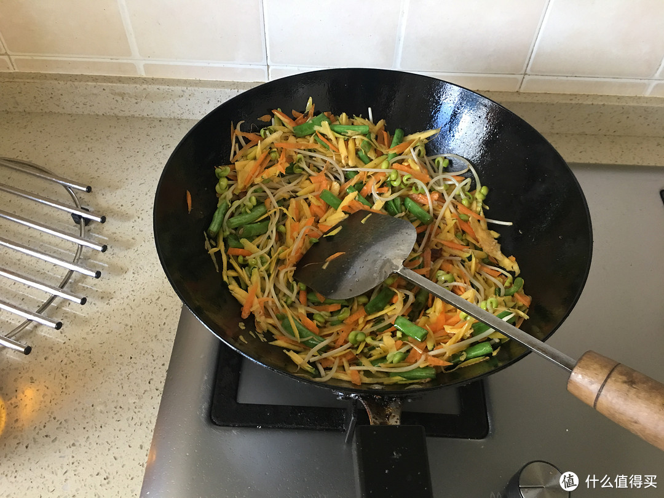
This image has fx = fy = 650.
[INFO] the green bean piece at (x=415, y=374) width (real): 0.3 in
[INFO] the wok rim at (x=368, y=390) real width: 11.9 in
[INFO] the black stove grate at (x=338, y=416) longest visible dimension: 8.6 in
[INFO] the stir-fried vegetables at (x=324, y=192) real width: 9.4 in
